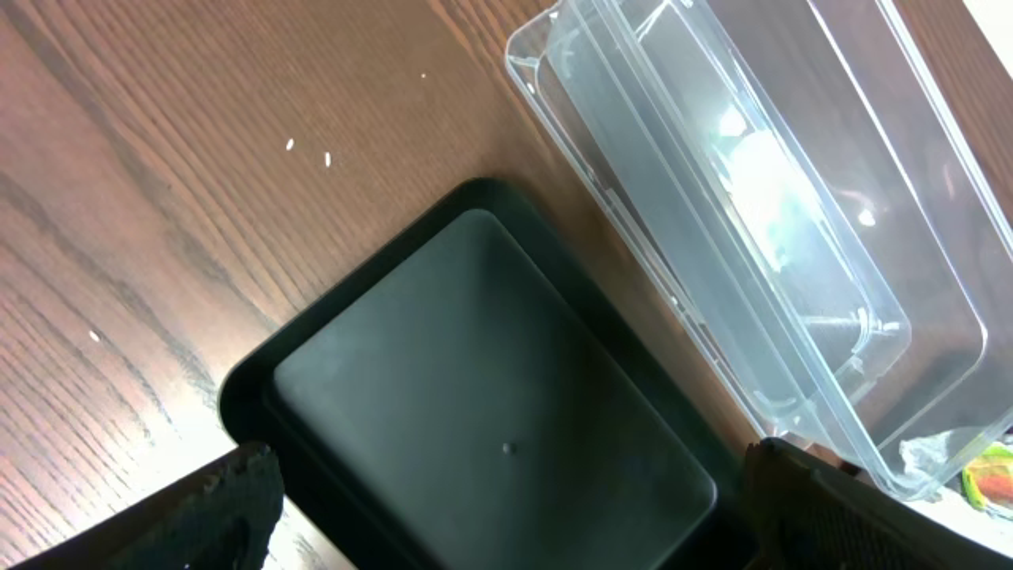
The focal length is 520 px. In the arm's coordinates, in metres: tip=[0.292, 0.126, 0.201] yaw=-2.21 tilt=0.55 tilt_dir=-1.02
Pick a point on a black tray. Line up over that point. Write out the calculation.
Black tray: at (474, 364)
Spot straight below the gripper: (426, 362)
Error right in the picture ≈ 0.027 m
Error up in the picture ≈ -0.001 m
Picture right, in the arm's axes = (cos(yaw), sin(yaw)) = (cos(-2.21), sin(-2.21)) = (-0.597, -0.803)
Picture up, in the arm's axes = (-sin(yaw), cos(yaw)) = (0.803, -0.597)
Move = error right * picture right + error up * picture up = 0.027 * (-0.597, -0.803) + (-0.001) * (0.803, -0.597) = (-0.017, -0.021) m
New position = tip + move = (0.292, 0.126) + (-0.017, -0.021) = (0.275, 0.105) m
Length of the move = sqrt((-0.017)^2 + (-0.021)^2) = 0.027 m
Already lined up (within 0.02 m)? 0.027 >= 0.02, so no
